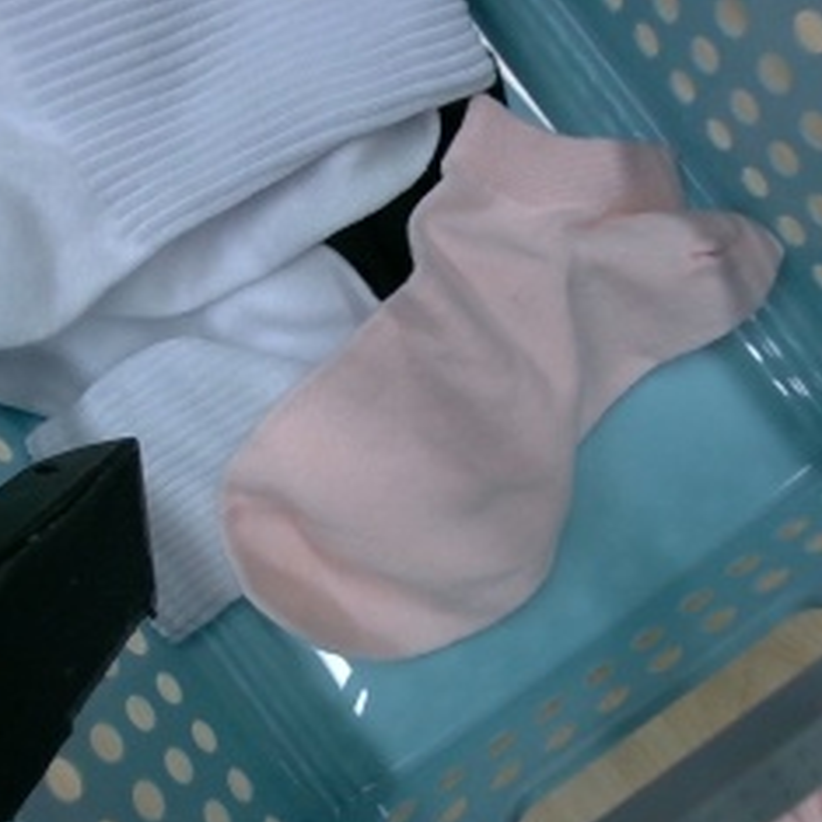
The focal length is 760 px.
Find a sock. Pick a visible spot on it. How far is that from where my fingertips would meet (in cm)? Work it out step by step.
Where the fingertips would meet: pixel (506, 460), depth ≈ 11.2 cm
Sock: pixel (400, 477), depth ≈ 18.2 cm
Forward = object depth - fingertip depth = 18.2 - 11.2 = 7.0 cm
Right of the fingertips ≈ -2.0 cm
Down from the fingertips ≈ 0.8 cm
Total distance = √(forward² + right² + down²) = √(7.0² + (-2.0)² + 0.8²) = 7.3 cm
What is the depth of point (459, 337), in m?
0.171
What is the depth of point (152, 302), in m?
0.194
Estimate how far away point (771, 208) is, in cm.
18.9
